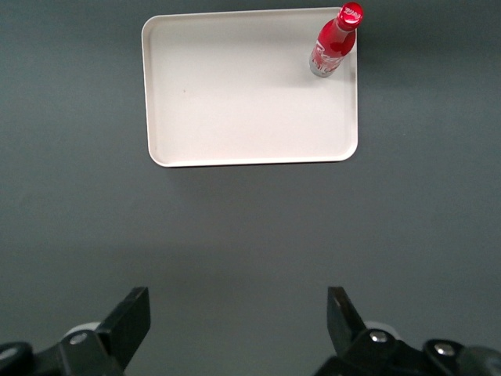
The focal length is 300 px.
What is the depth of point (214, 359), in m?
0.58
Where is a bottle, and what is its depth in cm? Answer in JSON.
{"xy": [337, 37], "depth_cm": 40.6}
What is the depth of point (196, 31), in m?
0.53
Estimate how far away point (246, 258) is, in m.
0.56
